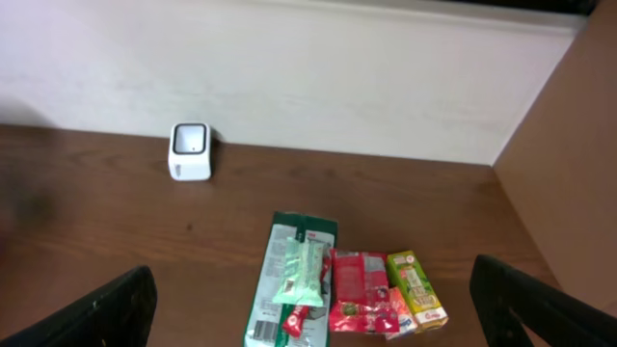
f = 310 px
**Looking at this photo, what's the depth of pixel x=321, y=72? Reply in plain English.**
Pixel x=321, y=72 sits about 68.6 centimetres away.

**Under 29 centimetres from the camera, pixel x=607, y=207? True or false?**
false

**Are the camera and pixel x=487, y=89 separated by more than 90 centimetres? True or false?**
false

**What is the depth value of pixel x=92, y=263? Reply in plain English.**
Depth: 56.7 centimetres.

